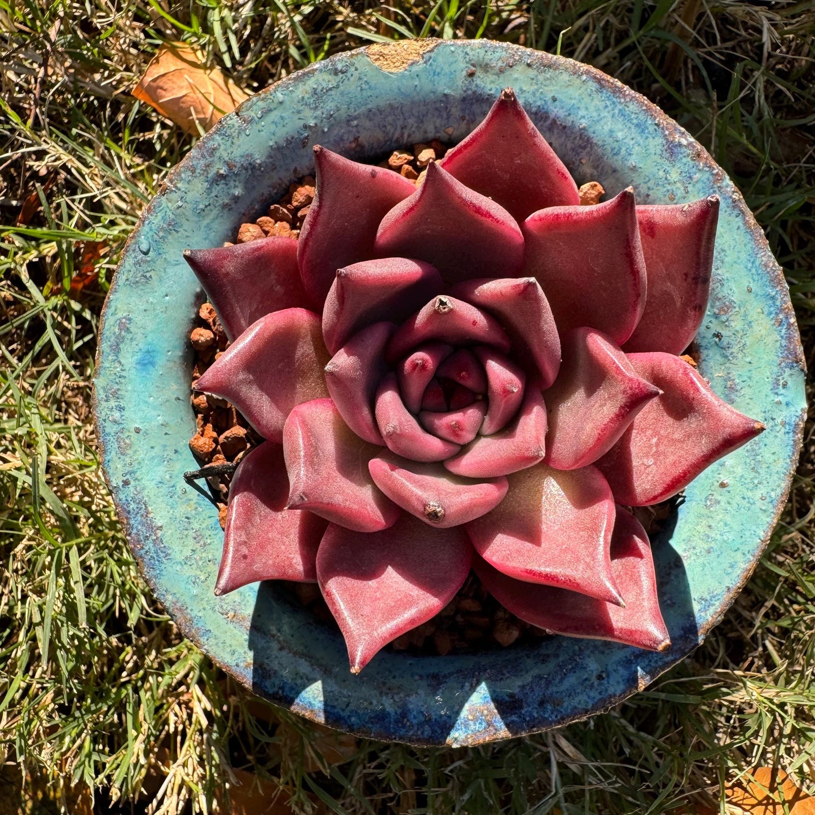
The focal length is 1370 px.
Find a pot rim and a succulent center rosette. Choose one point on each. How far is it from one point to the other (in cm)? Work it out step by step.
Pot rim: pixel (484, 685), depth ≈ 30.0 cm
Succulent center rosette: pixel (468, 392), depth ≈ 28.5 cm
Offset across the image ≈ 6.4 cm
Depth offset = 30.0 - 28.5 = 1.5 cm
Distance = √(offset across the image² + depth offset²) = √(6.4² + 1.5²) = 6.6 cm
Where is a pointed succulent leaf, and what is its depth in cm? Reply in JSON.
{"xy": [589, 608], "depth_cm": 27.4}
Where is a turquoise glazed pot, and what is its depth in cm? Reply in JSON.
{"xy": [369, 129], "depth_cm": 31.1}
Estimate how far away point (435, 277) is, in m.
0.28
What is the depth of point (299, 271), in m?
0.28
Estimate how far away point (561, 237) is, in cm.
27.1
